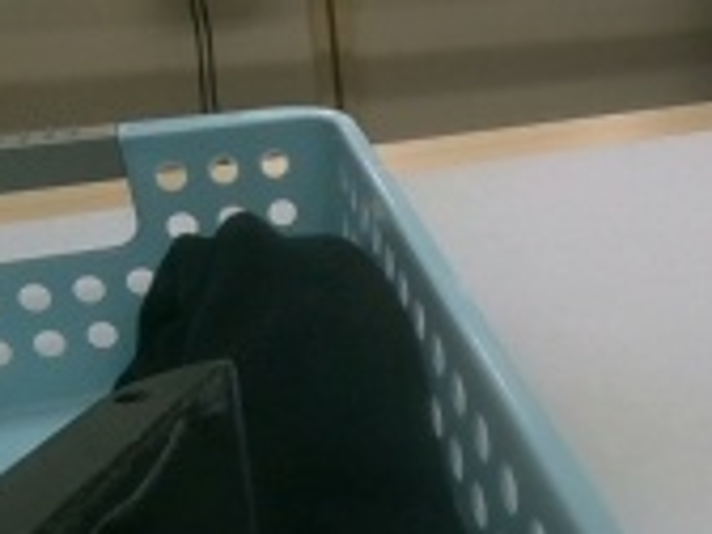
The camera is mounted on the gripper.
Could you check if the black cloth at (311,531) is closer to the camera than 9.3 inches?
yes
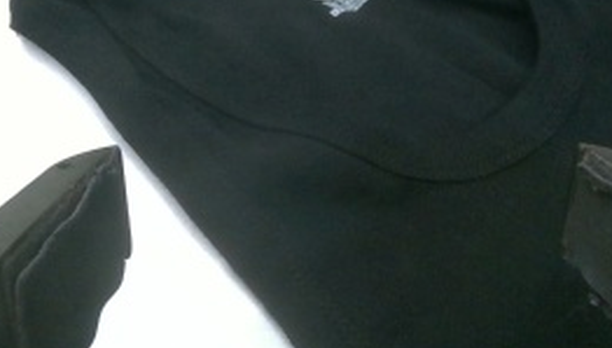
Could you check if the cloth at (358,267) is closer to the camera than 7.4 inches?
yes
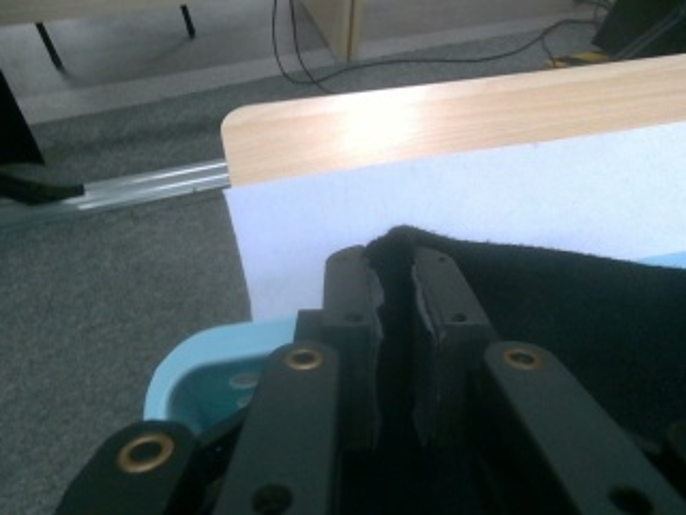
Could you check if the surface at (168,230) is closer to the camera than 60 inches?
yes
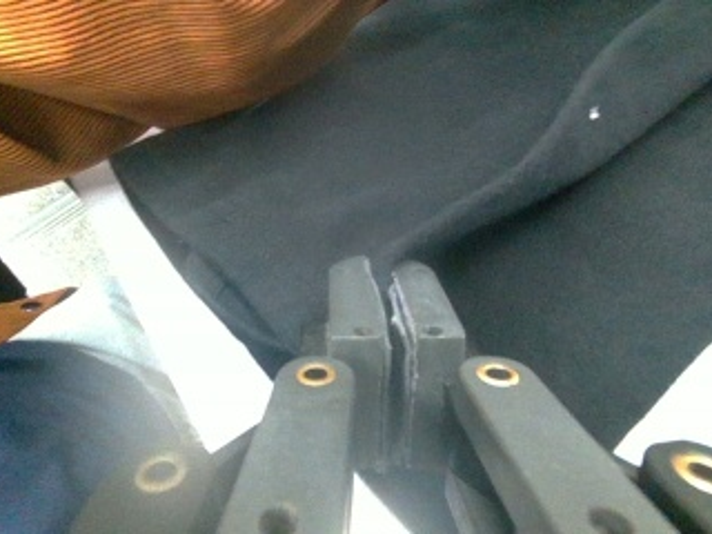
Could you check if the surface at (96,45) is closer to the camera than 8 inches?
yes
